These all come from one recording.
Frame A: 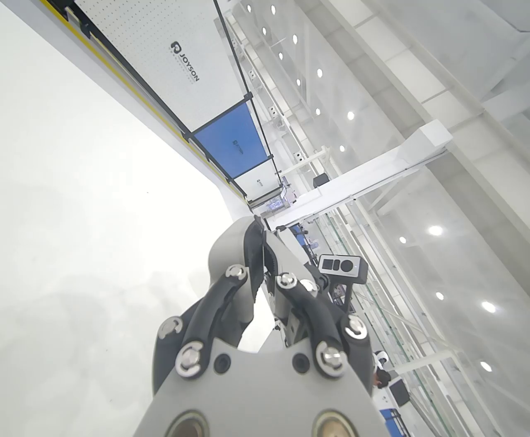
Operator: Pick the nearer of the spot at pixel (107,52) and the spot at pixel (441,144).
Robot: the spot at pixel (107,52)
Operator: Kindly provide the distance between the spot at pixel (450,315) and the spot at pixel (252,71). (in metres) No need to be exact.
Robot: about 8.6 m
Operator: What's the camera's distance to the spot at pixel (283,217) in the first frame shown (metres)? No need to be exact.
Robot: about 4.1 m
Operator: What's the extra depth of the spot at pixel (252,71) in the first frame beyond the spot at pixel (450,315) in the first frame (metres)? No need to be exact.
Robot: about 1.8 m
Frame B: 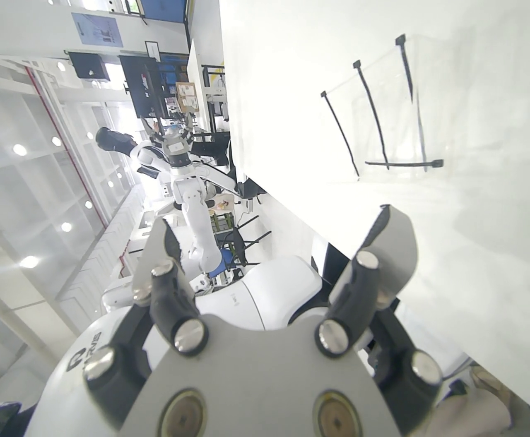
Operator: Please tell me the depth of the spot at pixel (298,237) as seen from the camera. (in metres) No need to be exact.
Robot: about 1.8 m
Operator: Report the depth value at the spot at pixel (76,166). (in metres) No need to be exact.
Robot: about 4.8 m
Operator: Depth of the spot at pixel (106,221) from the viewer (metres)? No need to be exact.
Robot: about 5.5 m
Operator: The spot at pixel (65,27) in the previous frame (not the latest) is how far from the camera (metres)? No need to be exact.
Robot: about 1.1 m
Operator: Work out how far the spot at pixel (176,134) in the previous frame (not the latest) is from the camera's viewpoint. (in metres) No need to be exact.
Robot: about 2.0 m
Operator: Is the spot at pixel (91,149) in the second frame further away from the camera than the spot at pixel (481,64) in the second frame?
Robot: yes
